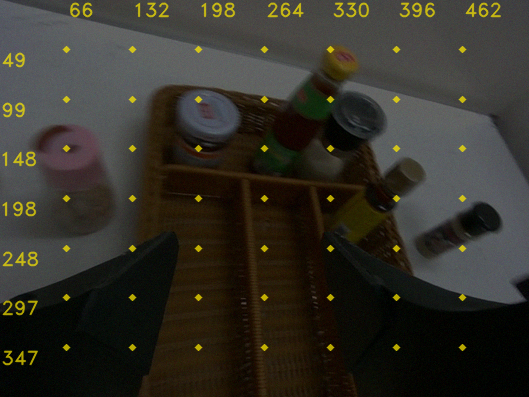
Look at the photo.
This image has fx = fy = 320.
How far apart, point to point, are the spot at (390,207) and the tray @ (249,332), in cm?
About 18.4 cm.
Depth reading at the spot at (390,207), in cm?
About 32.4 cm.
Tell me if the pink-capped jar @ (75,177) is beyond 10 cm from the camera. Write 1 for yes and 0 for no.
1
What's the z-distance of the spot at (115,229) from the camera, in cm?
About 34.3 cm.
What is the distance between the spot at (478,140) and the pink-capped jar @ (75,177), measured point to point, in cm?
About 75.4 cm.
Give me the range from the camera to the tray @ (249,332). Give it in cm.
About 29.4 cm.
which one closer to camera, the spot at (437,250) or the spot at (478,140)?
The spot at (437,250).
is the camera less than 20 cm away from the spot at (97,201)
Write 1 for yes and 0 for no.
0
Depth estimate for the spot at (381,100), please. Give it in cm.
About 63.0 cm.
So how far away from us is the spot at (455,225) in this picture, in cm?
About 41.3 cm.
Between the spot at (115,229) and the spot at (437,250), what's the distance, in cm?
About 41.6 cm.
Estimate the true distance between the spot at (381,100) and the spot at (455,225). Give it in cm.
About 31.7 cm.
